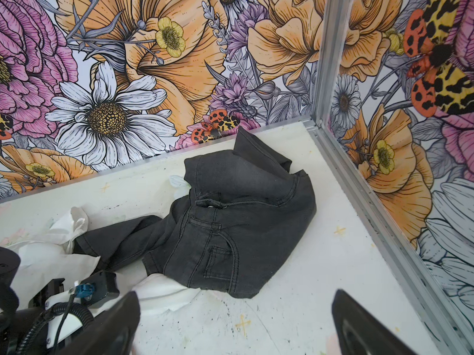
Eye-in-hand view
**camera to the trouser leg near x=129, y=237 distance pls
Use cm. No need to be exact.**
41

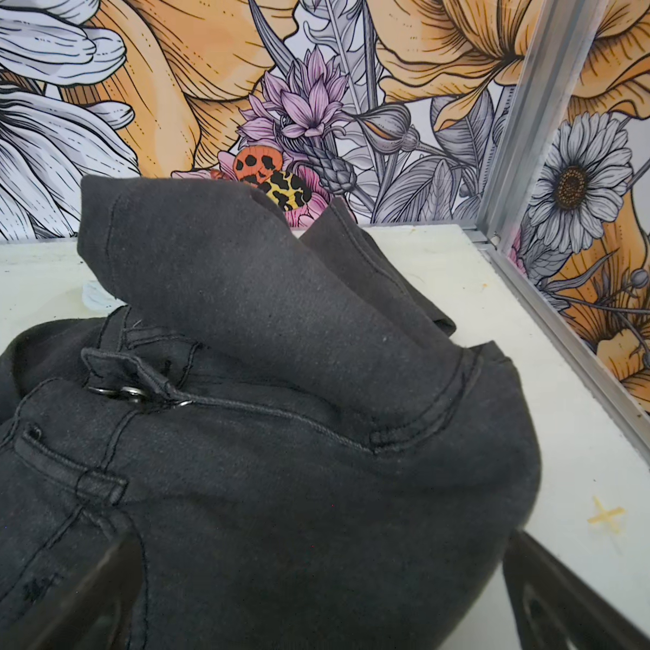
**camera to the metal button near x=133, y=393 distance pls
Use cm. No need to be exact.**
19

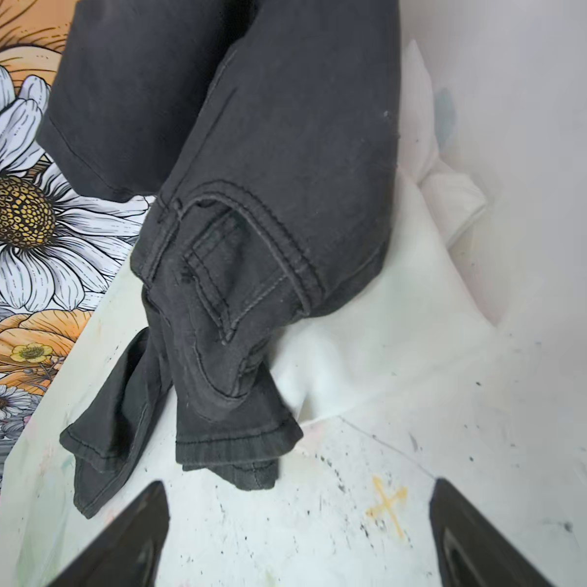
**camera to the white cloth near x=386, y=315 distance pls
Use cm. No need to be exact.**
15

